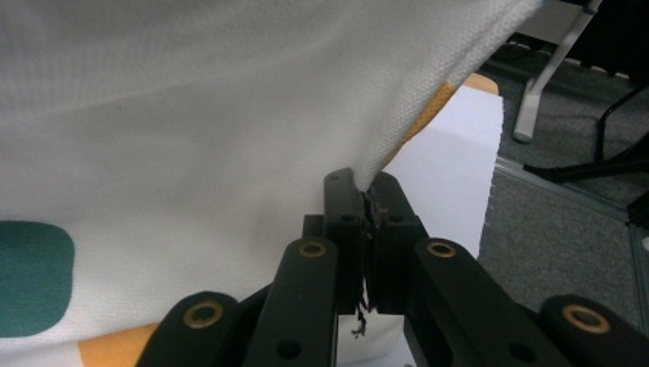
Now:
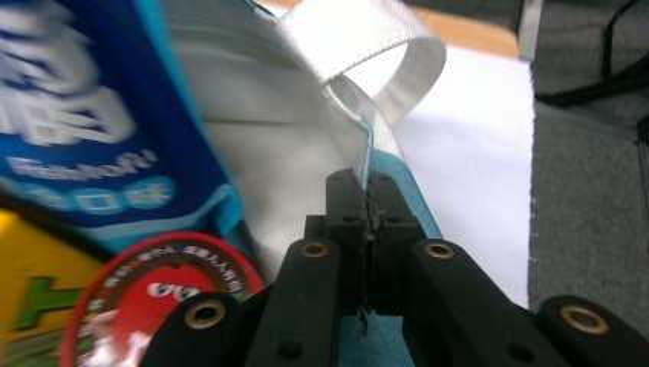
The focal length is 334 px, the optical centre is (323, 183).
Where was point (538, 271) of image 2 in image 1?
hidden
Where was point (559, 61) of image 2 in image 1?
[555, 142]
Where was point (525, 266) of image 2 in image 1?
[482, 228]
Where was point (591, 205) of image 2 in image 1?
[582, 276]
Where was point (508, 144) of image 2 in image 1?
[479, 147]
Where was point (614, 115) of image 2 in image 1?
[606, 196]
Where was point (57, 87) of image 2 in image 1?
out of view
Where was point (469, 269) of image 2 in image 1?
on the gripper
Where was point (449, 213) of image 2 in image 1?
[425, 184]
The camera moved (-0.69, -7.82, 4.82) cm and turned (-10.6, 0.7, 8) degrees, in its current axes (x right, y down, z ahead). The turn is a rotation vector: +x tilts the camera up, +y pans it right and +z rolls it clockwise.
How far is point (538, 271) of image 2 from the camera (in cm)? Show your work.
In image 1: hidden, so can't triangulate
Estimated depth ≈ 83.8 cm
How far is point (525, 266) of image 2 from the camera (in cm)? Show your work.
In image 1: (482, 228)
Lens distortion: small
Corrected for the turn = (482, 228) rotated by (10.6, -0.7, -8) degrees = (477, 144)
Parallax in y = 144 - 266 = -122 px
Pixels from centre = 144 - 183 = -39 px
Depth = (focal length × move down - pixels from centre × move ahead) / parallax = (334 × (-7.82) - (-39) × 4.82) / (-122) = (-2611.88 - (-187.98)) / (-122) = -2423.9 / (-122) = 19.9 cm
